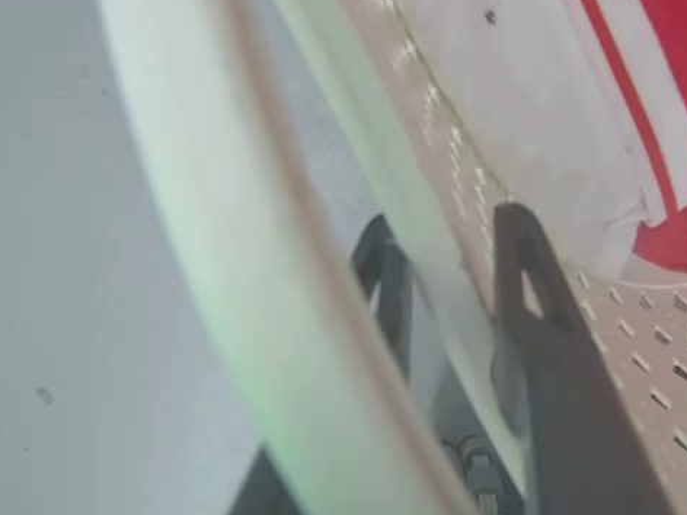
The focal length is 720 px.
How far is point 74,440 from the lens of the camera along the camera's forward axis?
0.585 m

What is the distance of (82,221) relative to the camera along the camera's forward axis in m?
0.532

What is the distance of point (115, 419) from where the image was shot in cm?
56.9

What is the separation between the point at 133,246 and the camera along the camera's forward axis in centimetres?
52.9

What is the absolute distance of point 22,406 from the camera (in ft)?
1.919

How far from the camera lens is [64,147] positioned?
514 mm

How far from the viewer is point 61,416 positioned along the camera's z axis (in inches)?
22.94

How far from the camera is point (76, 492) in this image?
1.964 feet
